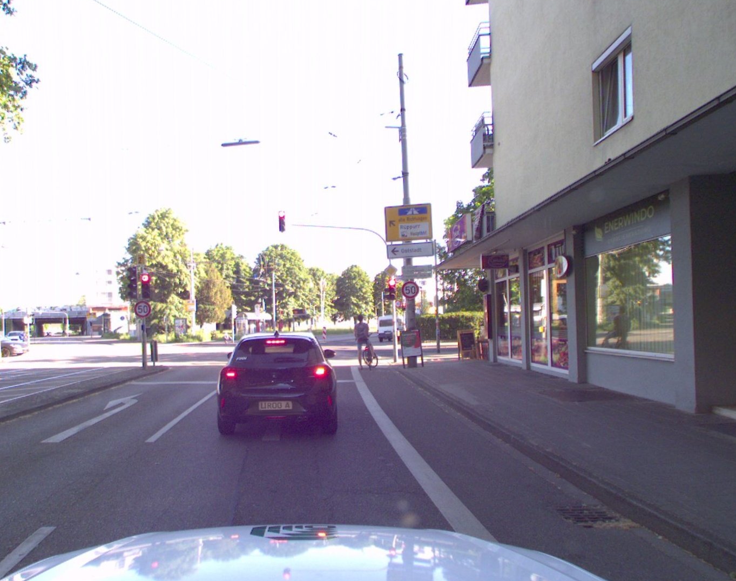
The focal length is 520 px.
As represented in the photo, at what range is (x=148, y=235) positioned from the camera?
5415 cm

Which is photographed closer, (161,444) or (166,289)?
(161,444)

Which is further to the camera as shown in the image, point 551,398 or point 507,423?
point 551,398

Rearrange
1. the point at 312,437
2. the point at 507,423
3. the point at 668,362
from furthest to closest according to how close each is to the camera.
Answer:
the point at 668,362
the point at 507,423
the point at 312,437

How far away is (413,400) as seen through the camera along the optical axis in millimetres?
10501

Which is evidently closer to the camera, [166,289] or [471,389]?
[471,389]

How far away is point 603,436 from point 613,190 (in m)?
3.80

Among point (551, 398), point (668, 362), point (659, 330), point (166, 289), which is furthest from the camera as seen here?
point (166, 289)

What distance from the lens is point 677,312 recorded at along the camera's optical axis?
26.7 ft

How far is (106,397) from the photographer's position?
10539 mm

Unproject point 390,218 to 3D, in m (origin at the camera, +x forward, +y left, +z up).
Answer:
(18.13, -0.59, 2.35)

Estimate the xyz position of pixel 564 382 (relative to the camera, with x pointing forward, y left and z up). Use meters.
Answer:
(11.26, -3.83, -1.88)

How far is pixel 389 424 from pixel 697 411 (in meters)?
4.09

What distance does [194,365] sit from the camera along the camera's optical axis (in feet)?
63.9

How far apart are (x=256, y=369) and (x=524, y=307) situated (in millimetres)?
9374

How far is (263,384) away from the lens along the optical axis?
6818 mm

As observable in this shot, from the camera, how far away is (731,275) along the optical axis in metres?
7.90

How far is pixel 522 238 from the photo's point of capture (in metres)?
13.0

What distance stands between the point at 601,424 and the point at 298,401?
3.88 meters

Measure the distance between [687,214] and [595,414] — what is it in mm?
2941

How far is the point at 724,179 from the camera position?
797 centimetres

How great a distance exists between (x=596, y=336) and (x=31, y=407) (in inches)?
435

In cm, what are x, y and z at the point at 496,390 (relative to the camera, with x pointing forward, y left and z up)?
(1050, -237, -192)
